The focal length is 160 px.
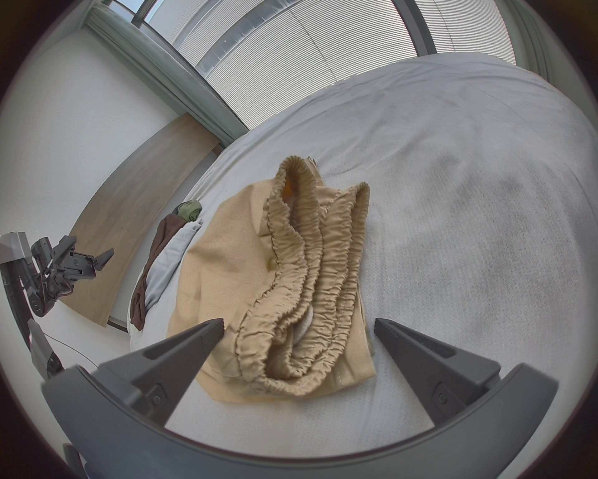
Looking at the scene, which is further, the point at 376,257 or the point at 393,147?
the point at 393,147

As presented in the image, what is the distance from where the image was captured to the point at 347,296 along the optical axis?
3.78 inches

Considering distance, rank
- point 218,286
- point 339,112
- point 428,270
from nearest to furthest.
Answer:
point 428,270 → point 218,286 → point 339,112

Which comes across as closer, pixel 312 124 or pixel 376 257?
pixel 376 257

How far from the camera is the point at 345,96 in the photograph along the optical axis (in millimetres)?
372

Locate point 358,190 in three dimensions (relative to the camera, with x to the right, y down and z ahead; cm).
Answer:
(4.3, -3.5, 11.0)

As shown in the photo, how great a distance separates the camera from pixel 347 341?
84 mm

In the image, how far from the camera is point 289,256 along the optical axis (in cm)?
11.2

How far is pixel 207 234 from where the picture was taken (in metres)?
0.19

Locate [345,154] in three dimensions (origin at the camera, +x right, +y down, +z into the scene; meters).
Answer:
(0.063, -0.112, 0.195)

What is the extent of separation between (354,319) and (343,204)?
0.247 feet

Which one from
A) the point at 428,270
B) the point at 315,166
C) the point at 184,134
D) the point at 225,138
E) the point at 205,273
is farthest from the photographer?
the point at 225,138

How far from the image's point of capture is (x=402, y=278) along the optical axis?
9.1 cm

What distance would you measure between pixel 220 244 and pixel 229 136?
4.404 ft

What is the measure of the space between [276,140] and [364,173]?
1.199 feet

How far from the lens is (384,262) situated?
0.10m

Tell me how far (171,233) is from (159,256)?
0.273ft

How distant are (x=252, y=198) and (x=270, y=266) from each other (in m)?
0.09

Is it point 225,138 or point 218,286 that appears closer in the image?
point 218,286

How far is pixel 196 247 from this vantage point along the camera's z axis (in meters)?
0.19

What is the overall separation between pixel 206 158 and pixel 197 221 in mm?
978

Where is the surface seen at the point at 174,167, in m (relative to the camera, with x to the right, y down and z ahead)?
(-0.835, -0.486, 0.863)

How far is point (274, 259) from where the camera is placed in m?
0.12
